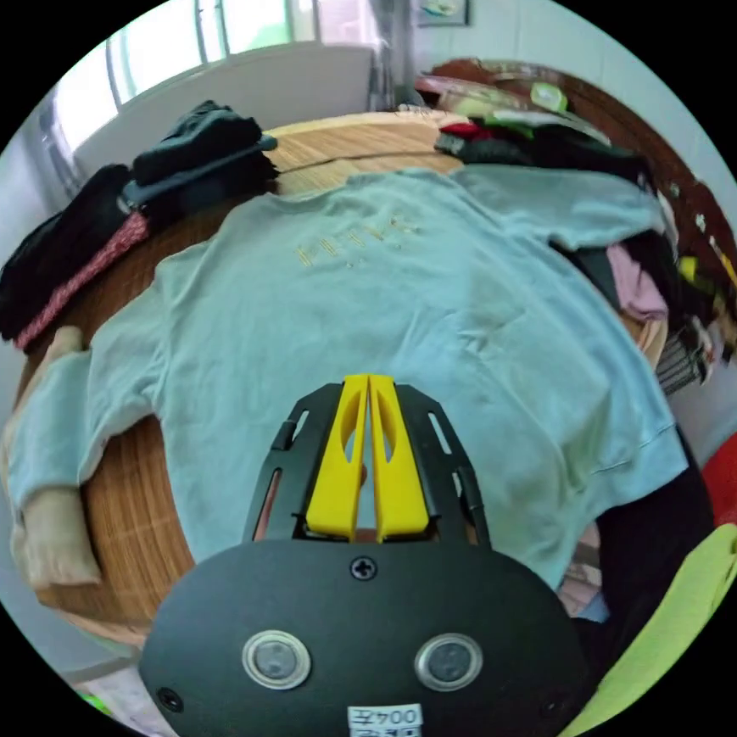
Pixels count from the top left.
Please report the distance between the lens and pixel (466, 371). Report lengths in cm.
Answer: 26.1 centimetres
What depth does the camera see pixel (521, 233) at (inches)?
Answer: 14.9 inches
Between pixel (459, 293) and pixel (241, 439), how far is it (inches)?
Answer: 13.2 inches
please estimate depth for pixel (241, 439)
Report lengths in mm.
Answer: 227 millimetres
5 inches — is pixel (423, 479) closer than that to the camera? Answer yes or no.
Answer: Yes
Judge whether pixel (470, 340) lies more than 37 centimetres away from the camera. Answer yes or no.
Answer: No
